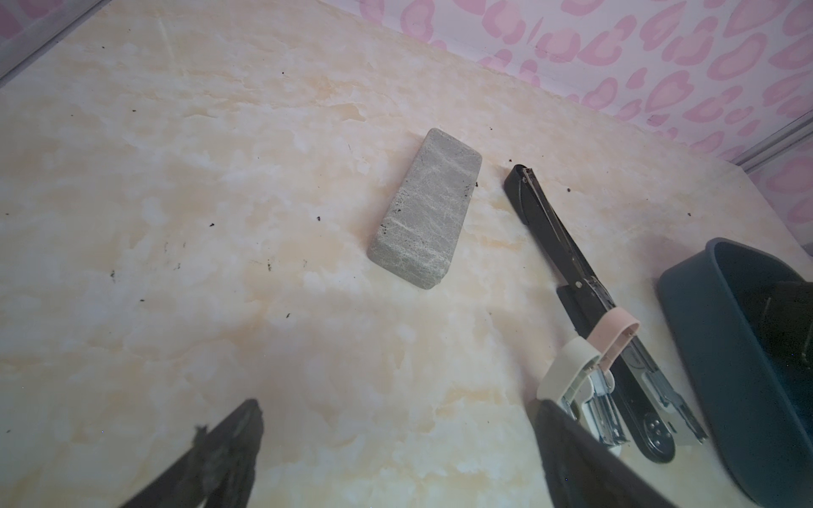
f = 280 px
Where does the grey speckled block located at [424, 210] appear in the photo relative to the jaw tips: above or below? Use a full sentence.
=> The grey speckled block located at [424, 210] appears above the jaw tips in the photo.
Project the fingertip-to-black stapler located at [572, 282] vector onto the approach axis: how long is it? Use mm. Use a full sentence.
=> The fingertips would draw even with the black stapler located at [572, 282] after a forward move of 179 millimeters.
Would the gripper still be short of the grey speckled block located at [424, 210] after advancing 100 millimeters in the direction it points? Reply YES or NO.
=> YES
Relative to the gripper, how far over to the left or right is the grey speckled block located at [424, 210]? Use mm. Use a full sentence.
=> For the fingers to line up with the grey speckled block located at [424, 210], the hand should shift 28 millimeters to the right.
